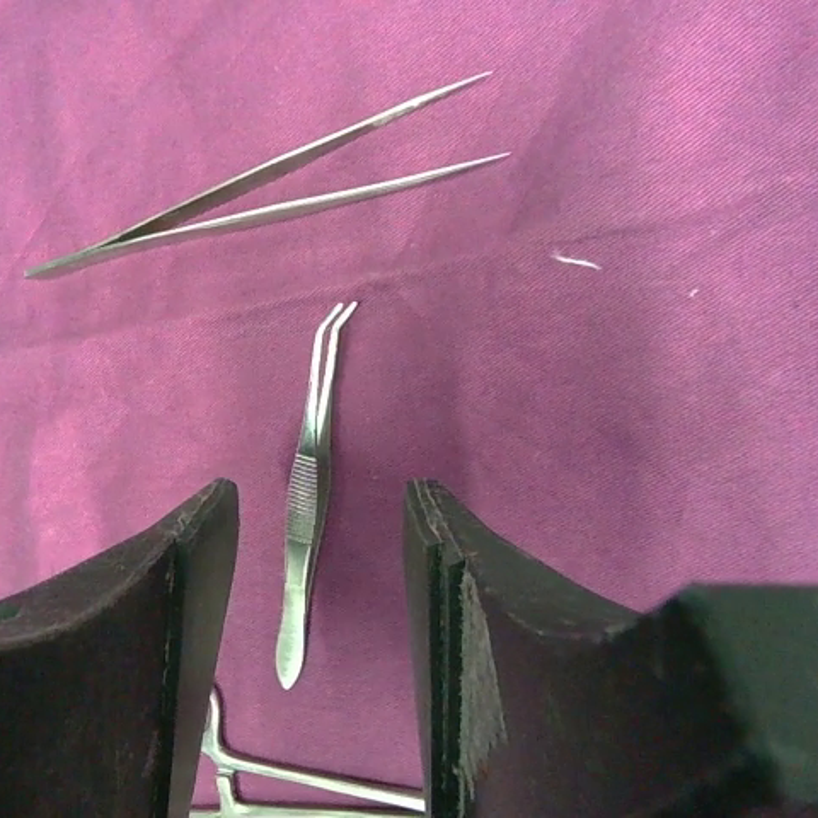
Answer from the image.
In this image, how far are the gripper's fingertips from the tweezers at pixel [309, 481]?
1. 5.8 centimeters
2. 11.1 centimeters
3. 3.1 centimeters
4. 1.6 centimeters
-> 4. 1.6 centimeters
